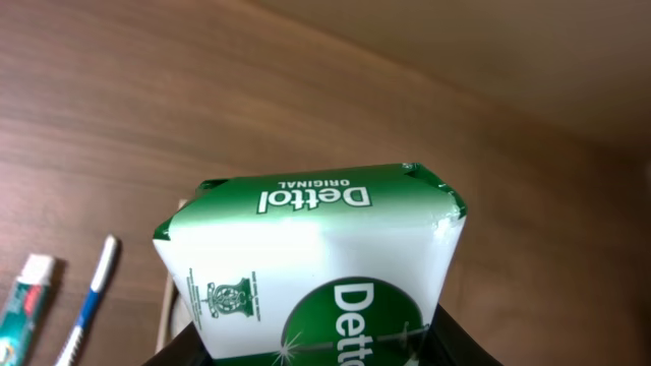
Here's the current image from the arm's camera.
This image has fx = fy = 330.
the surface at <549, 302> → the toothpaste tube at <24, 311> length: 63.5 centimetres
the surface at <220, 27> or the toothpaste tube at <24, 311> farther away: the surface at <220, 27>
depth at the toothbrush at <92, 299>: 29.4 centimetres
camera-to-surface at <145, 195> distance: 33.8 centimetres
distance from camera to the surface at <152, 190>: 34.2 centimetres
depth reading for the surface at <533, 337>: 47.0 centimetres
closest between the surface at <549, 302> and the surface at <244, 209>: the surface at <244, 209>
